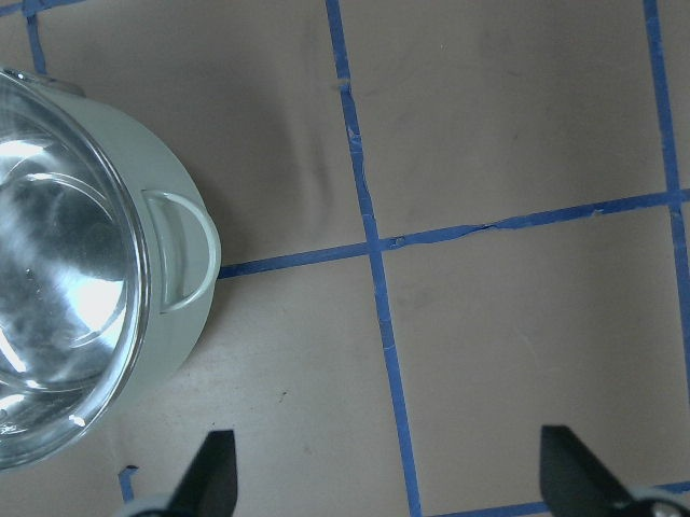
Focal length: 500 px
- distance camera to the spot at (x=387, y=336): 16.0 inches
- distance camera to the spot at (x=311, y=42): 15.3 inches
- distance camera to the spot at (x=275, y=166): 15.7 inches
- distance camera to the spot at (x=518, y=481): 16.2 inches
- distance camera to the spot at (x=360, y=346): 16.1 inches
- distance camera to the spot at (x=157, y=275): 11.3 inches
